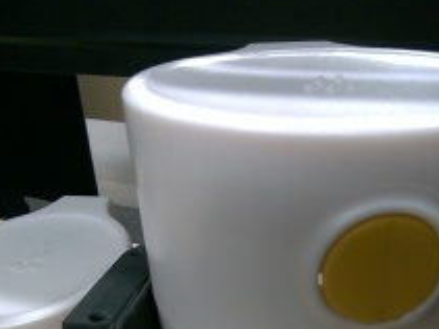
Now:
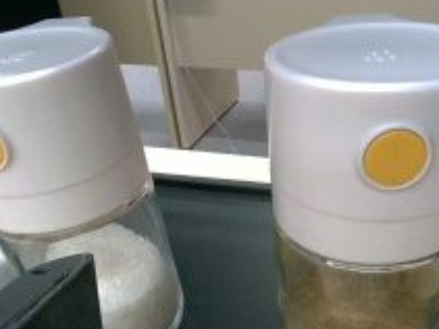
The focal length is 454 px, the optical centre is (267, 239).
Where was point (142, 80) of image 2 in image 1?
hidden
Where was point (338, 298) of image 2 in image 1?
out of view
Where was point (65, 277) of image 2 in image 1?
on the gripper
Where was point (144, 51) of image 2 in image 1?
hidden
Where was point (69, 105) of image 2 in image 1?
hidden
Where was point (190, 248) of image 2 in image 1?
out of view
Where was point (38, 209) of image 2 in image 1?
out of view
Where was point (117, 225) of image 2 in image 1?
out of view
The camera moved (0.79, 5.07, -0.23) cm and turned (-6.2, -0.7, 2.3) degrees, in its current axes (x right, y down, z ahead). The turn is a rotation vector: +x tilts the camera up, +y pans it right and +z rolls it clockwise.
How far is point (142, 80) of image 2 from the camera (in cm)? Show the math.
In image 1: hidden, so can't triangulate
Depth by eye ≈ 223.1 cm
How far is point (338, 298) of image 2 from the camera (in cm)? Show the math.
In image 1: out of view, so can't triangulate
Depth by eye ≈ 13.5 cm
